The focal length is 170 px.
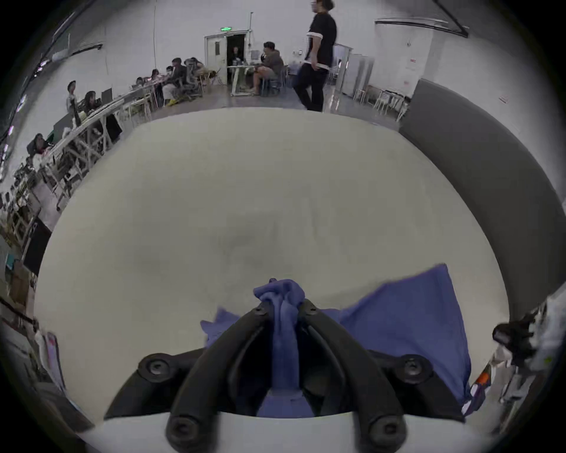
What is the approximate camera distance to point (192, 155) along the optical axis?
0.489 metres

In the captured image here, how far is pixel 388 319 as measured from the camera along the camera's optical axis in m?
0.241

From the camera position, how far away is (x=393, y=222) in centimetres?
38.9

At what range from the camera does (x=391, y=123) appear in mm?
3276

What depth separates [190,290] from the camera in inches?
9.81

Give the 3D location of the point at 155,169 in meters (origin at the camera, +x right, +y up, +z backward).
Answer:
(-0.432, 0.196, -0.438)

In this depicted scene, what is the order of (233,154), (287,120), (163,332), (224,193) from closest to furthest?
1. (163,332)
2. (224,193)
3. (233,154)
4. (287,120)

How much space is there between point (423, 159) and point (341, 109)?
3341 mm

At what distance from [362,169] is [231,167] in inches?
16.99

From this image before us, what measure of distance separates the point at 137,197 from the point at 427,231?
33.71 inches

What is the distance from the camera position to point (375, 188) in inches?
18.31

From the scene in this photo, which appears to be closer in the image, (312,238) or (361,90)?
(312,238)

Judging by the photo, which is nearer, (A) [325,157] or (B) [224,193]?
(B) [224,193]

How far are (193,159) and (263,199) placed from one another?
0.308m

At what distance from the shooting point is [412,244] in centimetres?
35.1

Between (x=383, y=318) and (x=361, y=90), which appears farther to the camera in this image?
(x=361, y=90)

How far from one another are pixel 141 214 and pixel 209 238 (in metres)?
0.219

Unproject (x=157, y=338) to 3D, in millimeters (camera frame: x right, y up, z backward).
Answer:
(-210, -186, -187)

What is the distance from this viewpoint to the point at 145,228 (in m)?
0.307

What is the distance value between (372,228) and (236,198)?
333mm

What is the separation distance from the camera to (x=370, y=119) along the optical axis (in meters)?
3.051

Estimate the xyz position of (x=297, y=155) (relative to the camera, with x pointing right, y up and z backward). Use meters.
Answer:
(0.046, 0.235, -0.521)

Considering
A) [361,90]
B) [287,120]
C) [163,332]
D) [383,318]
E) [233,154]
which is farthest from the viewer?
[361,90]
